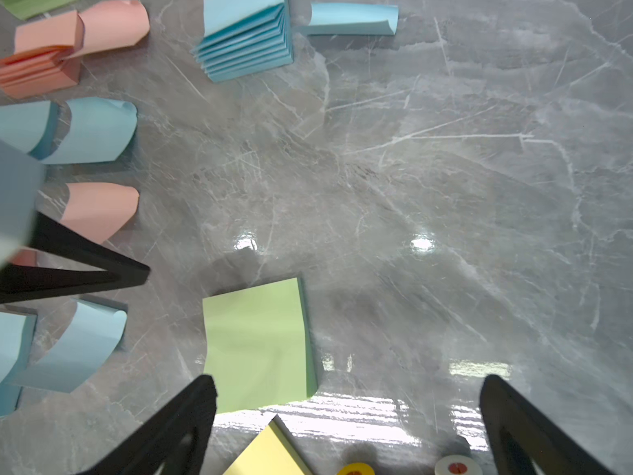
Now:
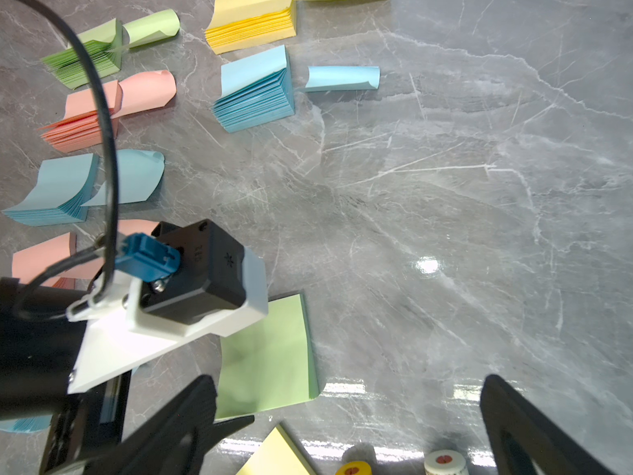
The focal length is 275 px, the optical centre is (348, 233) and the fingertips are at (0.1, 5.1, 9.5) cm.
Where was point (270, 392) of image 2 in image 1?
[262, 386]
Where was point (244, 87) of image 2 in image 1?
[232, 26]
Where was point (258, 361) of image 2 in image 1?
[249, 352]
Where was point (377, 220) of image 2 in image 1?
[389, 195]
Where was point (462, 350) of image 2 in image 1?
[482, 348]
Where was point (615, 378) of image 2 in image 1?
out of view
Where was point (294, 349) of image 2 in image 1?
[290, 340]
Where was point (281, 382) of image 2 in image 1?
[275, 376]
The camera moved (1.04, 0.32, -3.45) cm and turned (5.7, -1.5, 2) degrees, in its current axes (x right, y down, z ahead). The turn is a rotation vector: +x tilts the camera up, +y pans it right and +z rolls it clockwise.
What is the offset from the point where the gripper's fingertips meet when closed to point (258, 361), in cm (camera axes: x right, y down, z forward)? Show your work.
Same point in image 1: (249, 352)
Lens distortion: small
Corrected for the turn = (249, 352) rotated by (-5.7, 1.5, -2) degrees = (257, 388)
Parallax in y = 388 - 361 = 27 px
Pixels from centre = 388 - 233 = 155 px
Depth = (focal length · move down - pixels from centre · move ahead) / parallax = (275 · 0.32 - 155 · (-3.45)) / 27 = (88 - (-534.75)) / 27 = 622.75 / 27 = 23.1 cm
Right of the camera ≈ -7.5 cm
Down from the camera ≈ 10.1 cm
Offset = (right, down, depth) - fingertips = (-7.5, 10.1, 23.1) - (0.1, 5.1, 9.5) = (-7.6, 5.0, 13.6) cm
Between the fingers? no
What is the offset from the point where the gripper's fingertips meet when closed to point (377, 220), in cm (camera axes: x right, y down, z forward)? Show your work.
Same point in image 1: (389, 195)
Lens distortion: small
Corrected for the turn = (389, 195) rotated by (-5.7, 1.5, -2) degrees = (395, 221)
Parallax in x = 395 - 377 = 18 px
Pixels from centre = 395 - 348 = 47 px
Depth = (focal length · move right - pixels from centre · move ahead) / parallax = (275 · 1.04 - 47 · (-3.45)) / 18 = (286 - (-162.15)) / 18 = 448.15 / 18 = 24.9 cm
Right of the camera ≈ 2.6 cm
Down from the camera ≈ -1.0 cm
Offset = (right, down, depth) - fingertips = (2.6, -1.0, 24.9) - (0.1, 5.1, 9.5) = (2.5, -6.1, 15.4) cm
Between the fingers? no
